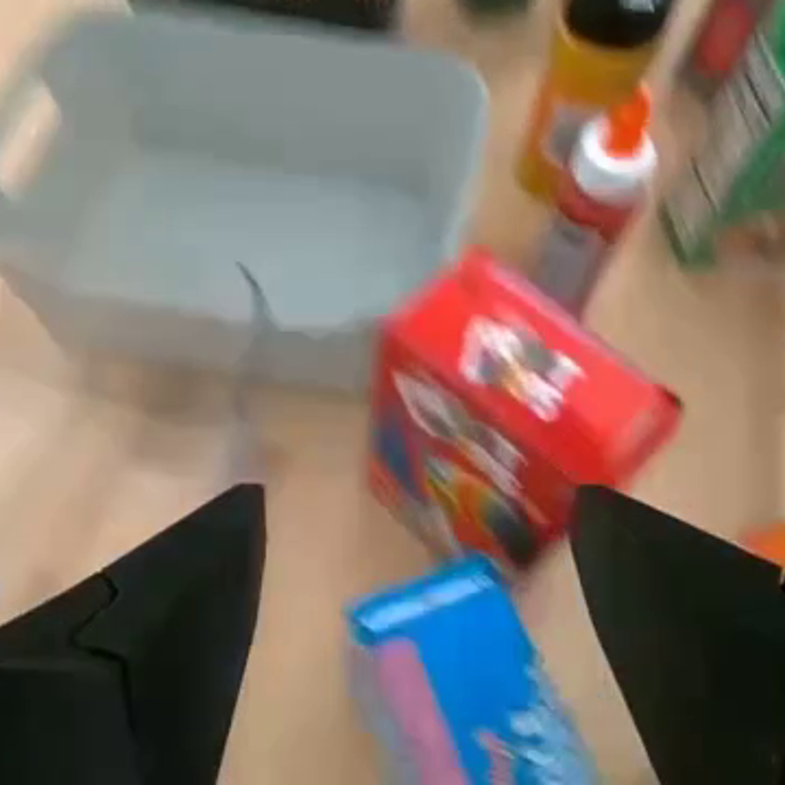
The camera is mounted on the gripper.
tool tip to the red carton seen at (x=520, y=415) (cm): 8
the blue carton seen at (x=456, y=696) sideways correction (cm; use signs: + is right): 1
Wrist-cam up/down from the gripper axis toward the blue carton seen at (x=456, y=696): down
depth reading for the blue carton seen at (x=456, y=696) (cm): 14
